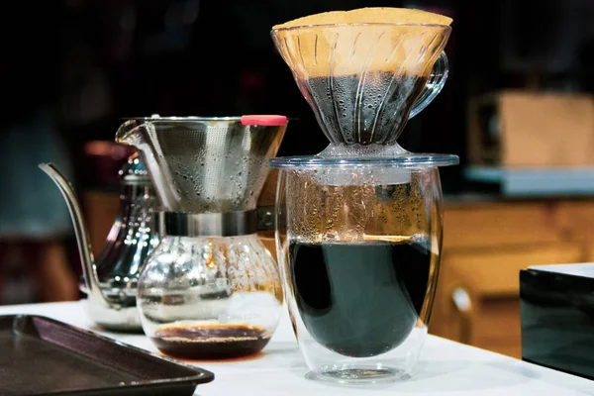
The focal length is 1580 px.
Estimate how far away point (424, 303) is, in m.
1.02
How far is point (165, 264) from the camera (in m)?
1.09
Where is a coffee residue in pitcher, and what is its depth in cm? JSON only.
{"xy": [211, 341], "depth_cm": 108.1}
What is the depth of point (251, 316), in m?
1.09
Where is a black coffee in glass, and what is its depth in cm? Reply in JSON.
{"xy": [360, 292], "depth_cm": 99.8}
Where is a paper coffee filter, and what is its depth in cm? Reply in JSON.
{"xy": [369, 17], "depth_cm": 100.5}
